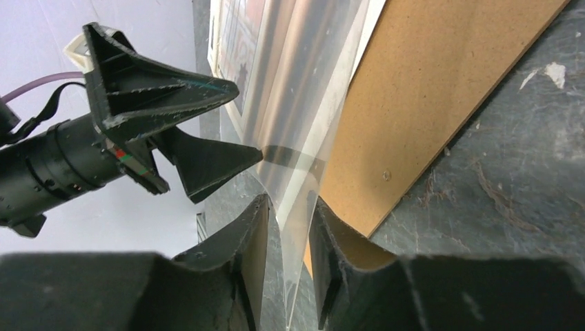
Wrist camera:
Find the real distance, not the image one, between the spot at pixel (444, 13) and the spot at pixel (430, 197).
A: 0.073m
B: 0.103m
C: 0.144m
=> A
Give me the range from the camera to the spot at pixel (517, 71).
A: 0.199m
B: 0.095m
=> B
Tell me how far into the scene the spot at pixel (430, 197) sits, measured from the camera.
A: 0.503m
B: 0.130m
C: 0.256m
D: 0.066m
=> B
